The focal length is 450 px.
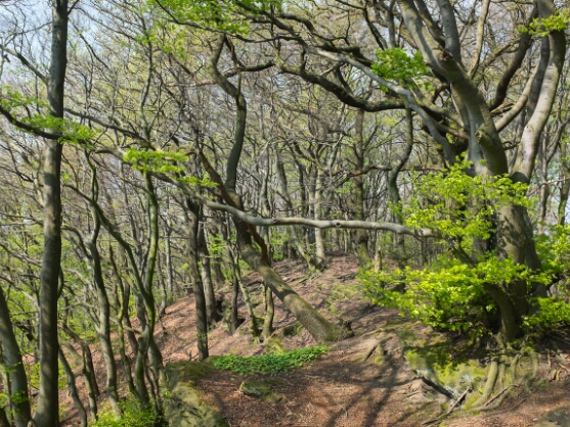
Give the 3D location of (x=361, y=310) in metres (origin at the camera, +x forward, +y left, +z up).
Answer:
(12.71, -2.16, -2.73)

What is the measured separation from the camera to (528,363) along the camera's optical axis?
6.18 meters

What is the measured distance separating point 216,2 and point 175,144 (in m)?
5.68

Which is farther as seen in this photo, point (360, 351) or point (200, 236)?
point (200, 236)

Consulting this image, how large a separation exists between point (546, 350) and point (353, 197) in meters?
8.83

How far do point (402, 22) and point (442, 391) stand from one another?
7060 millimetres

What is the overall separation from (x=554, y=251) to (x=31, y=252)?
596 inches

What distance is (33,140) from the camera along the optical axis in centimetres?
1089

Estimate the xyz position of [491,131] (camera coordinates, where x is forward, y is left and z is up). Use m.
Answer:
(6.17, -2.81, 1.12)

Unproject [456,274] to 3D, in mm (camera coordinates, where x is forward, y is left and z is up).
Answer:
(5612, -2129, -755)

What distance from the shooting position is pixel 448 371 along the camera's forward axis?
22.2ft

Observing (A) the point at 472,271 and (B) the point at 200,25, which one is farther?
(B) the point at 200,25

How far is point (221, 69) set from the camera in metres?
12.4

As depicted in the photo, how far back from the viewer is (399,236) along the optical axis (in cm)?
2385

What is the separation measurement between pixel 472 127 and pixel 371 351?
440 cm

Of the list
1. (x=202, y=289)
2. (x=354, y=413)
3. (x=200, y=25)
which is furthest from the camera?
(x=202, y=289)

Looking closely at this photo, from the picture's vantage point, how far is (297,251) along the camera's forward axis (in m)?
19.3

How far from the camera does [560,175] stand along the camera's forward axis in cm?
1935

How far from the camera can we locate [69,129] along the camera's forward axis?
20.2 ft

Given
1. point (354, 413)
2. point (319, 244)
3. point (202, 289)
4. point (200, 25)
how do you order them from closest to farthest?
1. point (354, 413)
2. point (200, 25)
3. point (202, 289)
4. point (319, 244)

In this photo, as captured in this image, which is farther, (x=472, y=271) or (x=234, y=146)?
(x=234, y=146)

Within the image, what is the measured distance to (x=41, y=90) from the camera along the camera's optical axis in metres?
12.4

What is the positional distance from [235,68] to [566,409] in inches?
302
